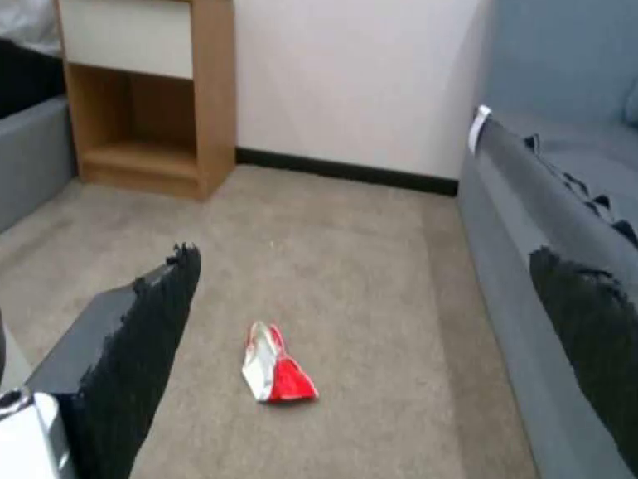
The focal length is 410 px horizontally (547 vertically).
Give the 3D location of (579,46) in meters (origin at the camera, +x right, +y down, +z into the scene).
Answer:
(0.729, -0.404, 1.110)

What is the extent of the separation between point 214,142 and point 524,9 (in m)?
0.96

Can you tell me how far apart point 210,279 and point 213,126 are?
48.8 cm

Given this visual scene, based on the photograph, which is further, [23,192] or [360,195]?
[360,195]

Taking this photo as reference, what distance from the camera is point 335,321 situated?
854mm

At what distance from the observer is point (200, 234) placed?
3.619ft

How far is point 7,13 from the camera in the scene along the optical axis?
980mm

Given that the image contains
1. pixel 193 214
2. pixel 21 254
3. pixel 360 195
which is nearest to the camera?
pixel 21 254

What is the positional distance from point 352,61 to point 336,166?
0.920 ft

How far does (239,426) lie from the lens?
62.9 cm

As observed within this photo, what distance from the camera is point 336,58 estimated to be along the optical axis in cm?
138.6

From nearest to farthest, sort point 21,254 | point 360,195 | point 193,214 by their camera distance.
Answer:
point 21,254 < point 193,214 < point 360,195

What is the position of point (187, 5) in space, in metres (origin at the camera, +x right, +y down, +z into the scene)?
(-0.341, -0.458, 1.087)

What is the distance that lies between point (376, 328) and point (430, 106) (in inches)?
30.27

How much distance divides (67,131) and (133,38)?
32.0 centimetres

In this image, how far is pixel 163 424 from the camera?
2.045ft

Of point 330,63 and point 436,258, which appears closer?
point 436,258

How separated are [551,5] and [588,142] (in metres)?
0.48

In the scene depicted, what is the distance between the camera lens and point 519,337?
26.86 inches

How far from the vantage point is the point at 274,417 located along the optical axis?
25.51 inches

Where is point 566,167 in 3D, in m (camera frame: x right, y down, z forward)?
(0.409, -0.089, 0.651)

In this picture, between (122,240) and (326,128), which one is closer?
(122,240)

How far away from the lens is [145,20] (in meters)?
1.11
